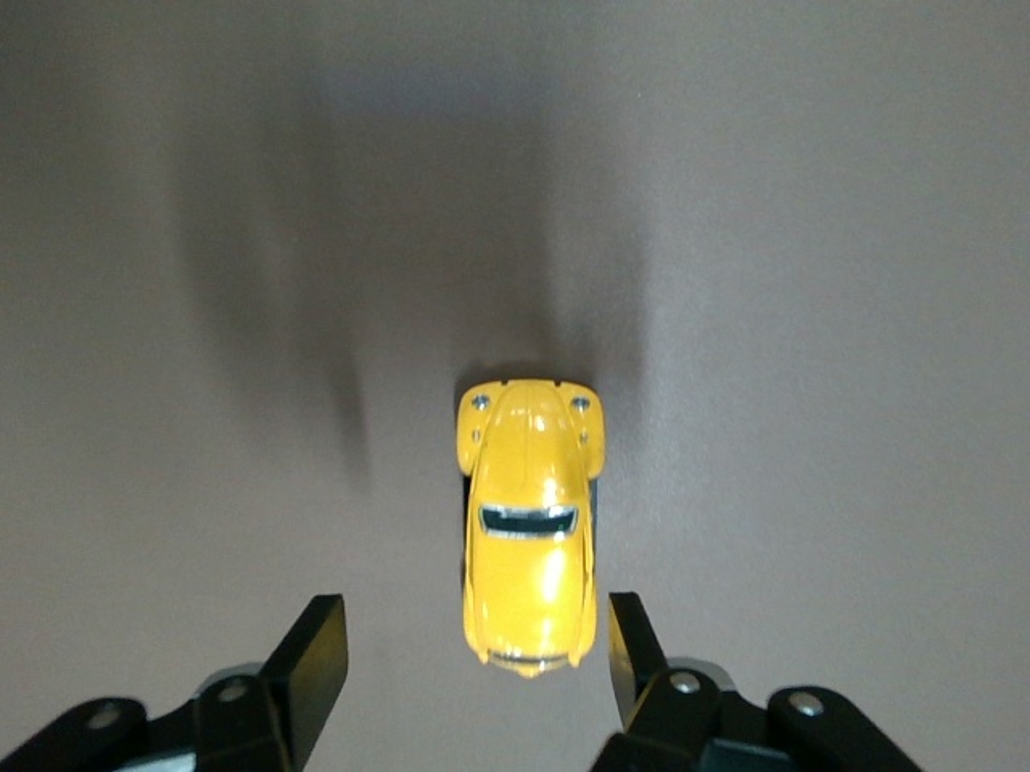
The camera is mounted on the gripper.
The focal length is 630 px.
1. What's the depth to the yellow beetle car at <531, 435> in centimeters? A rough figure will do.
18 centimetres
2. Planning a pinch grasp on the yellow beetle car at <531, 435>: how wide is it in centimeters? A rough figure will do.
4 centimetres
